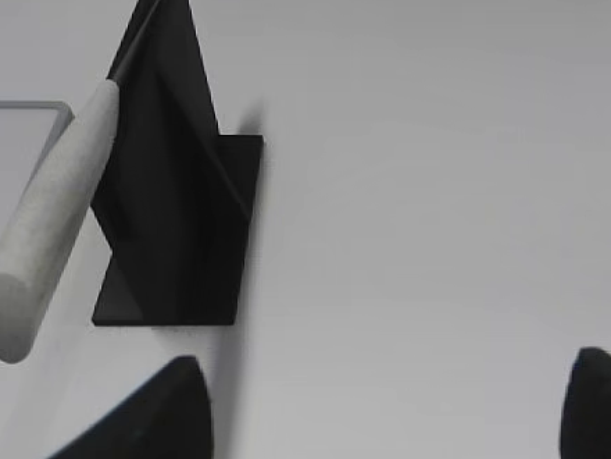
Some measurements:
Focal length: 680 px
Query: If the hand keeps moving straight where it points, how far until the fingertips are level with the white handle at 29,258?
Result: about 107 mm
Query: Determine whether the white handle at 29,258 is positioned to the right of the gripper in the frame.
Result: no
